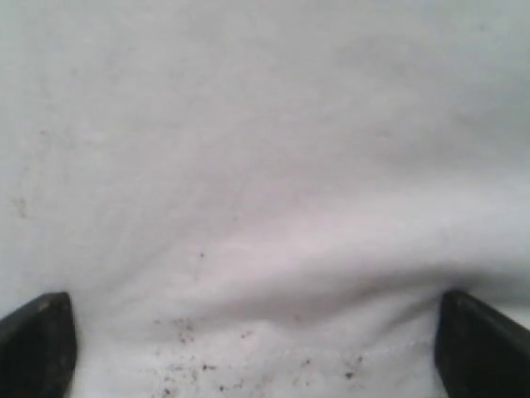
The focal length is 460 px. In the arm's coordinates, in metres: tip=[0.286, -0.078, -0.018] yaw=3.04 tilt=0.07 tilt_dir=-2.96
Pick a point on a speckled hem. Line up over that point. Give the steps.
Speckled hem: at (256, 366)
Spot straight below the gripper: (260, 327)
Offset right in the picture: about -0.001 m
Offset up in the picture: about -0.008 m
Picture right, in the arm's axes = (cos(yaw), sin(yaw)) = (cos(3.04), sin(3.04)) = (-0.995, 0.101)
Picture up, in the arm's axes = (-sin(yaw), cos(yaw)) = (-0.101, -0.995)
Move = offset right * picture right + offset up * picture up = -0.001 * (-0.995, 0.101) + (-0.008) * (-0.101, -0.995) = (0.002, 0.008) m
Goal = tip + move = (0.286, -0.078) + (0.002, 0.008) = (0.288, -0.070) m
Length of the move = sqrt(0.002^2 + 0.008^2) = 0.008 m
Lined up already (within 0.02 m)? 0.008 < 0.02, so yes
